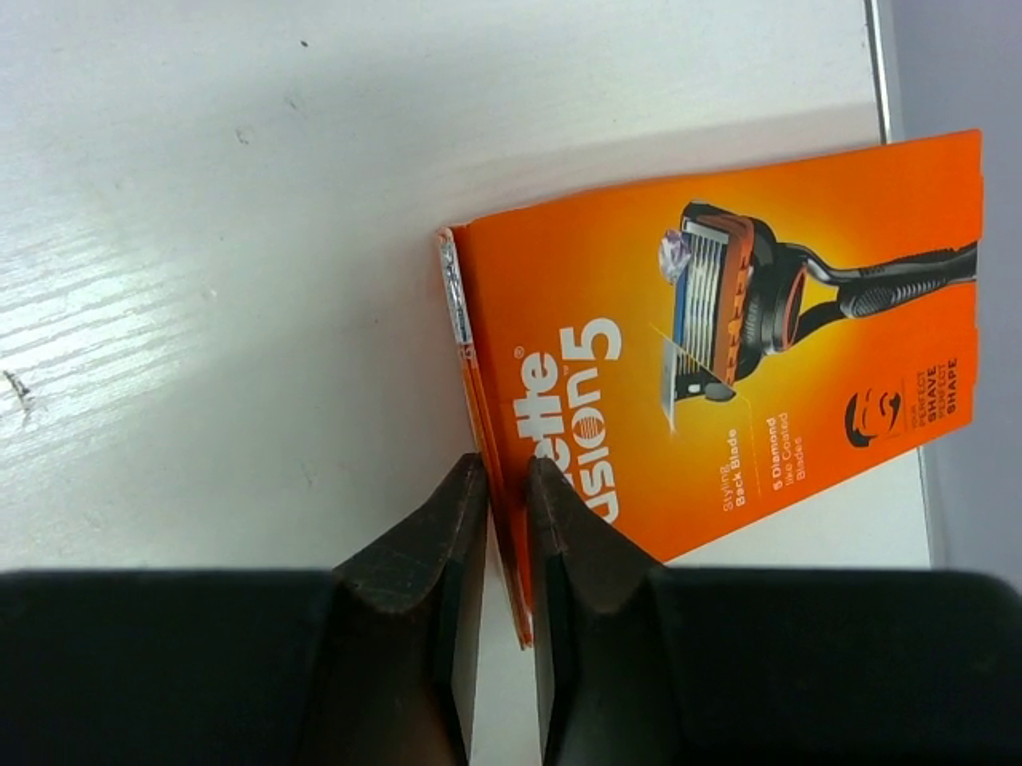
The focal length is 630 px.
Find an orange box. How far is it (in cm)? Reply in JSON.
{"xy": [719, 343], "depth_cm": 16.7}
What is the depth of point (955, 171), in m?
0.19
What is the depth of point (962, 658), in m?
0.03
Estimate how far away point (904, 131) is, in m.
0.25
